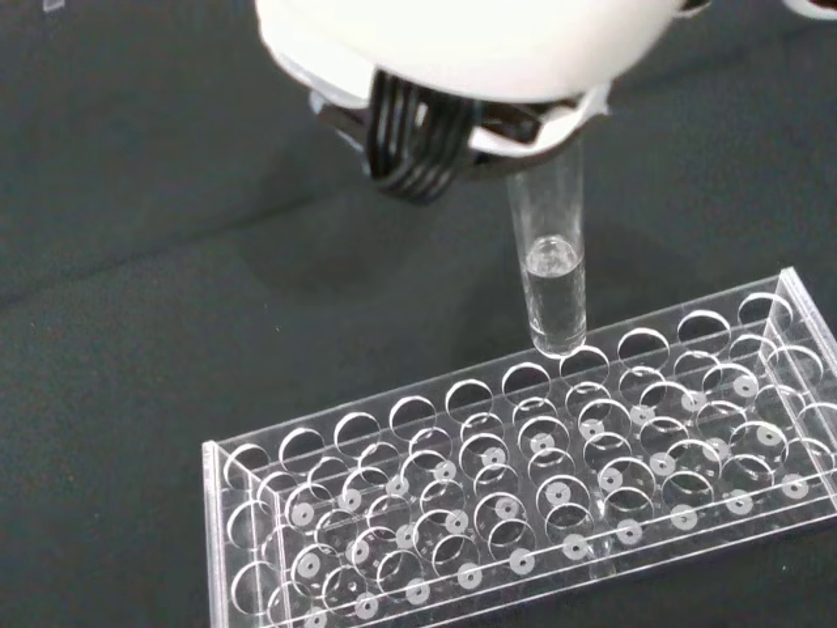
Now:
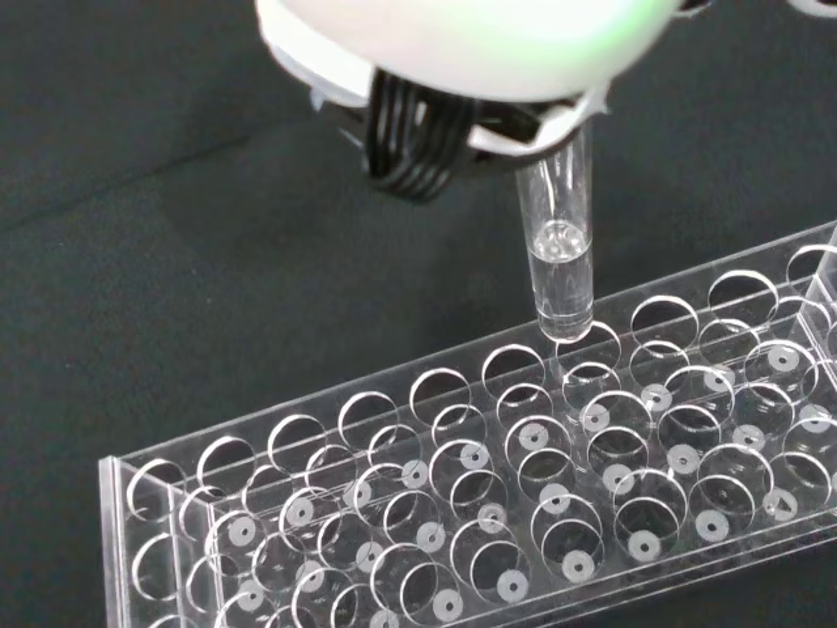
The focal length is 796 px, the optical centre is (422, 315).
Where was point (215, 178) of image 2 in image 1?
[284, 230]
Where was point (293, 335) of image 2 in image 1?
[347, 359]
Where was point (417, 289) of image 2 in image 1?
[450, 324]
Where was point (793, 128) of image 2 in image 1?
[760, 203]
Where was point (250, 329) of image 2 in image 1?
[311, 353]
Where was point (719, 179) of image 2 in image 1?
[699, 243]
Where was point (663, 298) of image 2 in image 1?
[643, 331]
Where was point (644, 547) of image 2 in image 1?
[629, 533]
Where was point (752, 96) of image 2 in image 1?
[728, 176]
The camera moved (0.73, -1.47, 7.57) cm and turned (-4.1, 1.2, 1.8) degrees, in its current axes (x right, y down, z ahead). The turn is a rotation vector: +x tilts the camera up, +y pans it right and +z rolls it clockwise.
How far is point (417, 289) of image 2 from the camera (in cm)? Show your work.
Match in image 1: (450, 324)
Lens distortion: small
With the camera's turn undone = (450, 324) rotated by (4.1, -1.2, -1.8) degrees = (433, 266)
Parallax in y = 266 − 289 = -23 px
Pixels from centre = 266 − 315 = -49 px
Depth = (focal length × move down − pixels from centre × move ahead) / parallax = (796 × (-1.47) − (-49) × 7.57) / (-23) = (-1170.12 − (-370.93)) / (-23) = -799.19 / (-23) = 34.7 cm
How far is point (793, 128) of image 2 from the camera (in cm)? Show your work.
Match in image 1: (760, 203)
Lens distortion: small
With the camera's turn undone = (760, 203) rotated by (4.1, -1.2, -1.8) degrees = (740, 135)
Parallax in x = 740 − 793 = -53 px
Pixels from centre = 740 − 422 = 318 px
Depth = (focal length × move right − pixels from centre × move ahead) / parallax = (796 × 0.73 − 318 × 7.57) / (-53) = (581.08 − 2407.26) / (-53) = -1826.18 / (-53) = 34.5 cm
